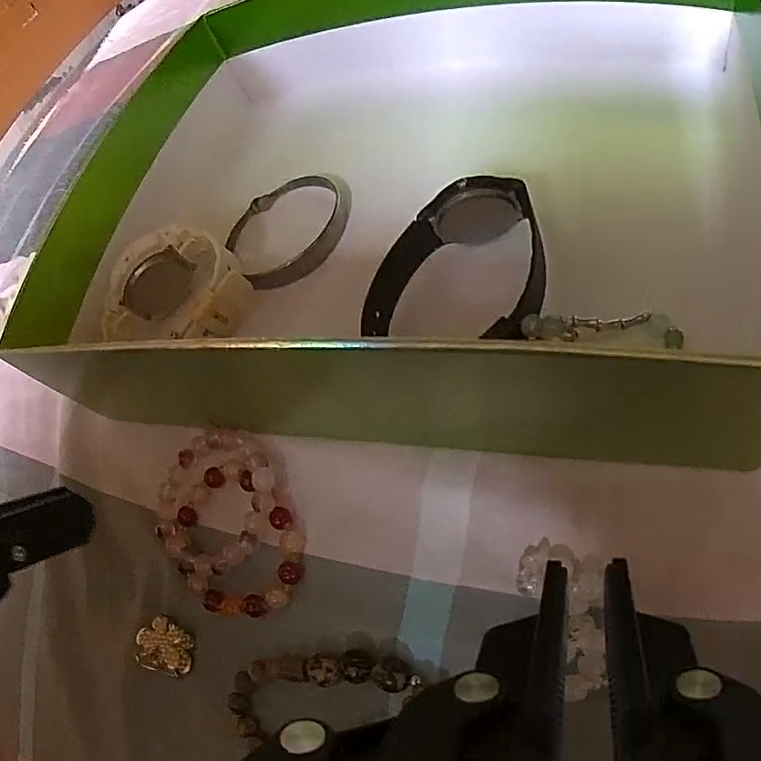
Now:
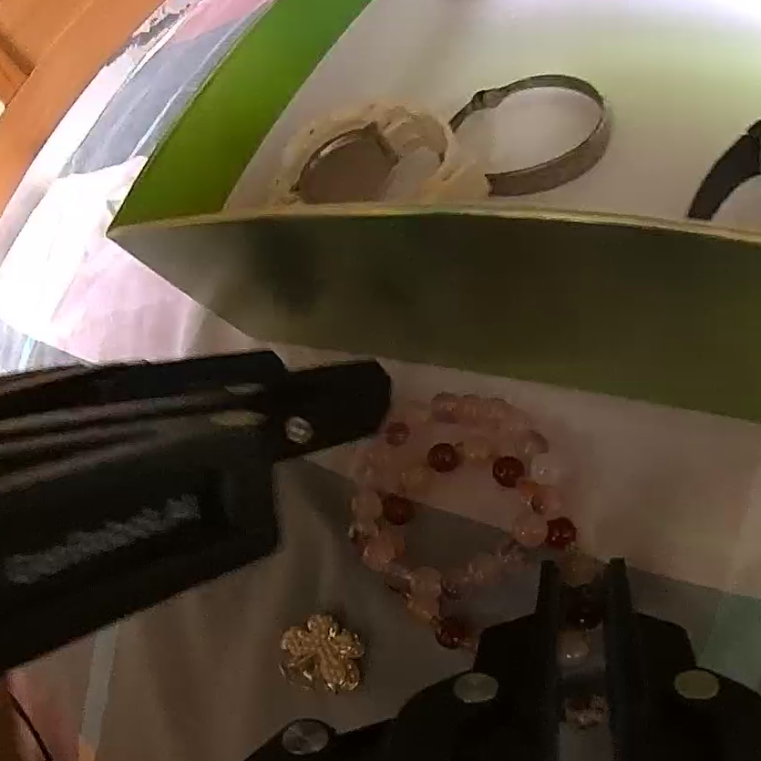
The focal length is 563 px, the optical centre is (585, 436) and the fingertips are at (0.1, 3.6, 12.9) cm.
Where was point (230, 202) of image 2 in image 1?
[77, 321]
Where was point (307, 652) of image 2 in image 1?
[152, 644]
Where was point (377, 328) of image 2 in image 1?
[178, 407]
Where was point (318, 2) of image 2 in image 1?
[141, 125]
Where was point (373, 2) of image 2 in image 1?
[183, 117]
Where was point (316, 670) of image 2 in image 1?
[159, 657]
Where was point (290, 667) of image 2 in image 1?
[142, 657]
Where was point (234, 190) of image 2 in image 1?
[84, 304]
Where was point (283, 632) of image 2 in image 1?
[137, 632]
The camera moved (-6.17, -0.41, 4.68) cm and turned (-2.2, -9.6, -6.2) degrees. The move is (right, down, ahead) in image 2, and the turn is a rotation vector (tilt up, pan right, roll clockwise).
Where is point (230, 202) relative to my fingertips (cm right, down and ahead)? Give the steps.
In image 1: (77, 321)
Lens distortion: too large to triangulate
Depth ~ 14.4 cm
Right of the camera ~ -11.5 cm
Down from the camera ~ -7.6 cm
Offset = (right, down, depth) - fingertips = (-11.5, -7.6, 14.4) - (0.1, 3.6, 12.9) = (-11.6, -11.2, 1.5) cm
Is that point where the fingertips would close? no
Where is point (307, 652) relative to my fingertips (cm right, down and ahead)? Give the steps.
In image 1: (152, 644)
Lens distortion: too large to triangulate
Depth ~ 12.6 cm
Right of the camera ~ -7.2 cm
Down from the camera ~ 5.6 cm
Offset = (right, down, depth) - fingertips = (-7.2, 5.6, 12.6) - (0.1, 3.6, 12.9) = (-7.3, 2.0, -0.3) cm
Is that point where the fingertips would close? no
